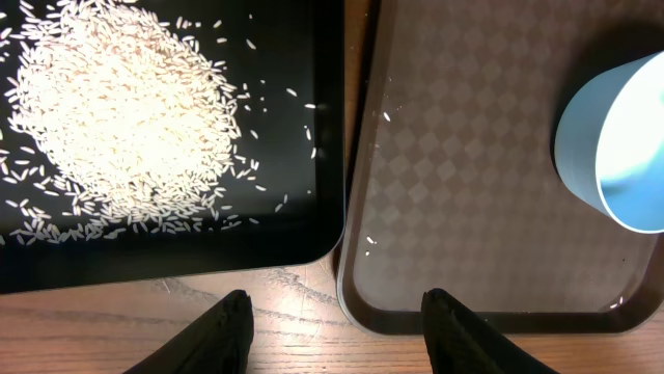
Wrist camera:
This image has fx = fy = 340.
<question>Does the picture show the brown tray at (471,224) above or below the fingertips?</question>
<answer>In the picture, the brown tray at (471,224) is above the fingertips.</answer>
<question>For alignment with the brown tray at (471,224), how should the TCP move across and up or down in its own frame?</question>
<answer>The alignment correction needed for the brown tray at (471,224) in the gripper's frame is 103 millimetres right and 64 millimetres down.</answer>
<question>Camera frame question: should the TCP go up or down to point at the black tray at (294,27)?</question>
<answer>Per the wrist feed, pointing the jaws at the black tray at (294,27) needs a move up.</answer>
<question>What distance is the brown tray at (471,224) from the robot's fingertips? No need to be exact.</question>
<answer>The brown tray at (471,224) lies roughly 188 millimetres from the fingertips.</answer>
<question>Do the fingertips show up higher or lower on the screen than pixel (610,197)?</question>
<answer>In the photo, the fingertips appear lower than pixel (610,197).</answer>
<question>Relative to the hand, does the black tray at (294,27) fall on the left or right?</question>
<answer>To line up with the black tray at (294,27), the gripper must shift left.</answer>
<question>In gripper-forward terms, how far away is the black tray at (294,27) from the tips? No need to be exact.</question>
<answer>In the gripper's forward direction, the gap from the tips to the black tray at (294,27) measures 146 millimetres.</answer>
